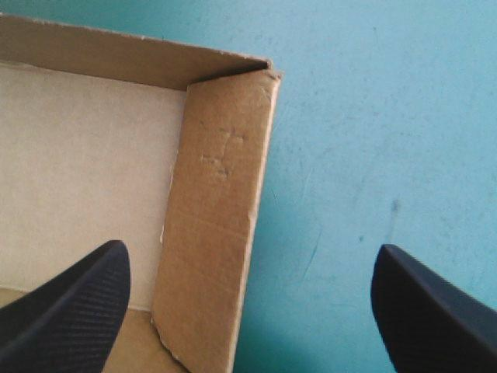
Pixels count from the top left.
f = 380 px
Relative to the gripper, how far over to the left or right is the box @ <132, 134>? 92 mm to the left
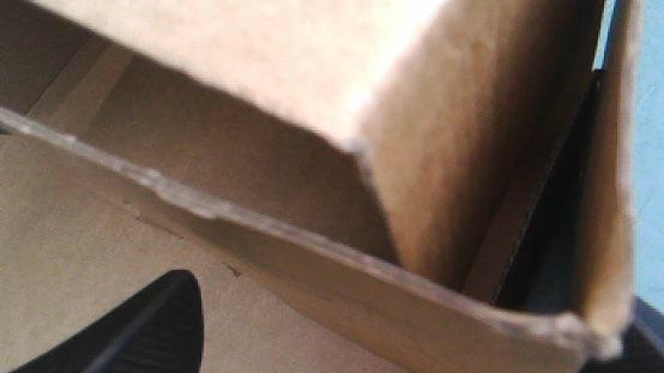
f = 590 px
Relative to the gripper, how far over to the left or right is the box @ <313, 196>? 33 mm to the left
